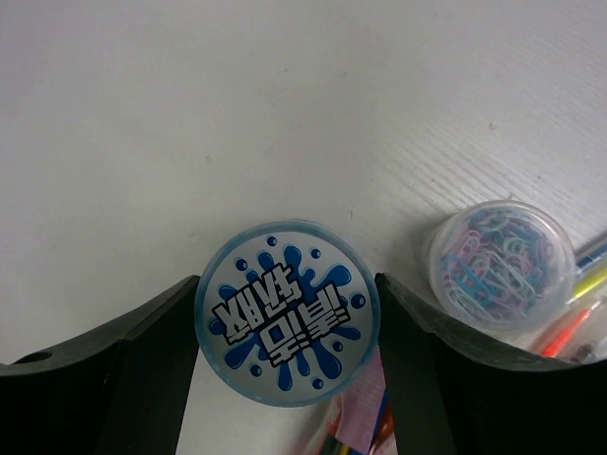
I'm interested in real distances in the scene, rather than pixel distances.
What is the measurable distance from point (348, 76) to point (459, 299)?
0.134 metres

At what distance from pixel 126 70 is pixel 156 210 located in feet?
0.282

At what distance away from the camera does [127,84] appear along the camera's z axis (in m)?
0.231

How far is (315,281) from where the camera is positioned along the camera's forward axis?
5.01 inches

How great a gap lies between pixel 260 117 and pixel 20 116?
0.489ft

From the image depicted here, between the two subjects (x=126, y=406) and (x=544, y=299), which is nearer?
(x=126, y=406)

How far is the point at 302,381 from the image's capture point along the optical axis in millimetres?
128

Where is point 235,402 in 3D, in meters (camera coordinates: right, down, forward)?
(-0.039, 0.100, 0.220)

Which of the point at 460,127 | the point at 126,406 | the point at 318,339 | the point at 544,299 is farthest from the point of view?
the point at 460,127

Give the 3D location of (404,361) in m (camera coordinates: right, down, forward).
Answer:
(0.026, 0.035, 0.100)

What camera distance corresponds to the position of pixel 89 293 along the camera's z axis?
0.228 metres

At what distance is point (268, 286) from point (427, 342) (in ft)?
0.195

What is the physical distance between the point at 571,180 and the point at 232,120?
190 mm

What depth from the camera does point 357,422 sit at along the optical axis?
0.177m

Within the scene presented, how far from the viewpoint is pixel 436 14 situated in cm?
21.8

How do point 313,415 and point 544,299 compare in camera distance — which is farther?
point 313,415

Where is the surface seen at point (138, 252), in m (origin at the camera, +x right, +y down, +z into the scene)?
(-0.096, 0.015, 0.227)

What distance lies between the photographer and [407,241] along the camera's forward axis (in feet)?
0.704

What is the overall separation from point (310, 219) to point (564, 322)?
147 millimetres

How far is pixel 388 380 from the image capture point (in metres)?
0.120

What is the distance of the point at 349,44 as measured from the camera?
0.724ft

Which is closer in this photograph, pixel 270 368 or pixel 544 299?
pixel 270 368

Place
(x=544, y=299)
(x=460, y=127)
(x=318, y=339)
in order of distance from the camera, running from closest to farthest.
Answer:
1. (x=318, y=339)
2. (x=544, y=299)
3. (x=460, y=127)
